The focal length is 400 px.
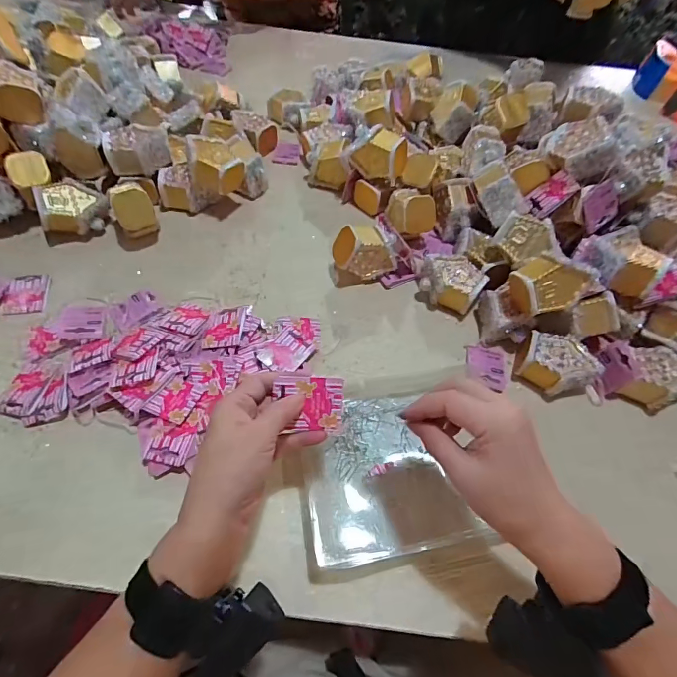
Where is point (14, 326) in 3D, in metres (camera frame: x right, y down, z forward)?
(-0.388, -0.014, 0.475)

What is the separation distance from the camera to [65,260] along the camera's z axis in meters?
0.530

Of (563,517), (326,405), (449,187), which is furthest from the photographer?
(449,187)

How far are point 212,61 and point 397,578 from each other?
1.006m

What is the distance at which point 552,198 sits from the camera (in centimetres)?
53.3

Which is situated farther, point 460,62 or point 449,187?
point 460,62

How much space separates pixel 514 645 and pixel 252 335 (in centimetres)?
37.4

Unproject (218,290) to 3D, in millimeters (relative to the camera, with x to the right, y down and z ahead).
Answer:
(-160, -64, 529)

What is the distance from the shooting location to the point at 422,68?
80.2cm

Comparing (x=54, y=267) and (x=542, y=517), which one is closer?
(x=542, y=517)

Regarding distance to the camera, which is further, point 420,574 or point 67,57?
point 67,57

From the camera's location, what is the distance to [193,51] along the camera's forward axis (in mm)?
838

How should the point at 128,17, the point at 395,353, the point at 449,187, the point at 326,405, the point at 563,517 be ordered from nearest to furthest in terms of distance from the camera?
the point at 563,517, the point at 326,405, the point at 395,353, the point at 449,187, the point at 128,17

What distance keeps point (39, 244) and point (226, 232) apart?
252mm

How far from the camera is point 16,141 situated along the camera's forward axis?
549mm

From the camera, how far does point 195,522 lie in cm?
26.4

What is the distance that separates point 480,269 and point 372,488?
0.308 meters

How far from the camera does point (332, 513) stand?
393 mm

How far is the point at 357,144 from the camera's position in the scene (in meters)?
0.566

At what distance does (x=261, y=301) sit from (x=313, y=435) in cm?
24.1

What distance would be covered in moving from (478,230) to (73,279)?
55.3 cm

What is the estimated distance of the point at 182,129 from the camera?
64.1 centimetres

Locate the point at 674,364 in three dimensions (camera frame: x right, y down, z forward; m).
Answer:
(0.385, 0.030, 0.455)
